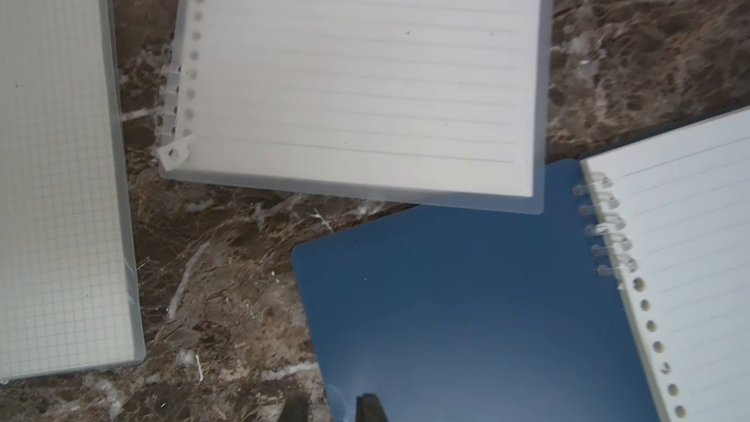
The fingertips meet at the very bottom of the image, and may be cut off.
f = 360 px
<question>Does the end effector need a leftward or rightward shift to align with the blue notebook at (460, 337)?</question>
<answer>That's right.</answer>
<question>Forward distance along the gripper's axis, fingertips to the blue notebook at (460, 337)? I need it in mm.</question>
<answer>The blue notebook at (460, 337): 71 millimeters.</answer>
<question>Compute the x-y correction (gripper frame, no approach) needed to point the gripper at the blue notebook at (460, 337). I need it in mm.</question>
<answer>You'd move 64 millimeters to the right and 45 millimeters down.</answer>
